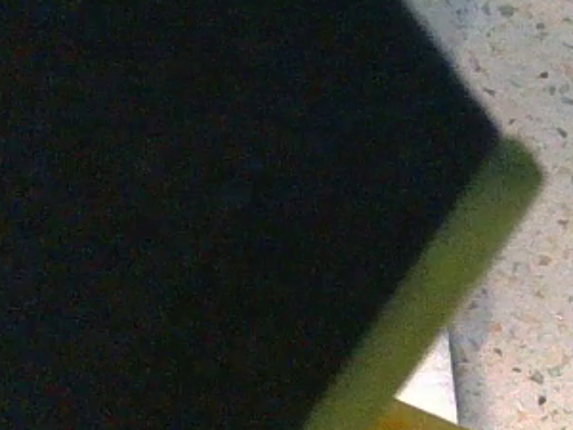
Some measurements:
Question: Does the point at (514, 41) fall at a range of less than 40 centimeters from the camera? Yes or no?
Answer: yes

Question: For this image, determine the depth of the point at (476, 364). In cm, please.
Answer: 19.1 centimeters

Question: Distance of the point at (552, 253) from camera < 40 centimeters? Yes or no?
Answer: yes

Question: please estimate depth for the point at (507, 109)
In cm, please.
Answer: 18.5 centimeters

Question: Compute the depth of the point at (531, 344) in camera coordinates. In cm, please.
Answer: 18.8 centimeters

